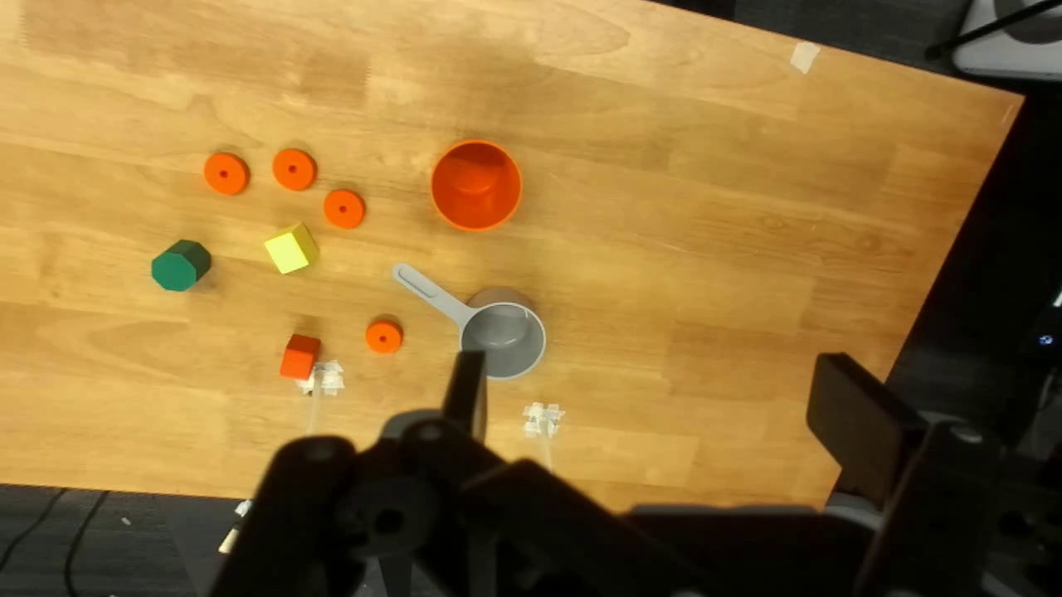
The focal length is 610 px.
Ignore everything else; how wide is the yellow cube near [293, 247]?
4.0cm
camera to the green block near [182, 264] distance pls
54.6cm
